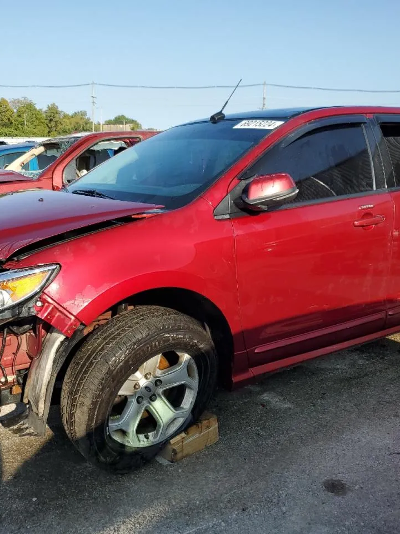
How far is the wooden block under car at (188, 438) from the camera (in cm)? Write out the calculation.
Edge pixels: (163, 460), (217, 417)
True size ≈ 37.4 cm
Size in pixels = √((217 − 163)² + (460 − 417)²) = 69 px
Focal length ≈ 540 px
Depth = focal length × true size ÷ size in pixels = 540 × 37.4 ÷ 69 = 292.7 cm
